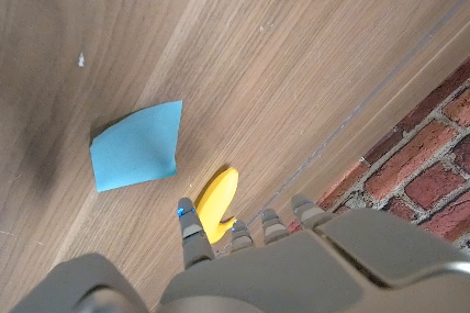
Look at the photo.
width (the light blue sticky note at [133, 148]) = 2.9 inches
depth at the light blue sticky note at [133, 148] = 8.2 inches
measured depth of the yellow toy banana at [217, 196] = 12.4 inches
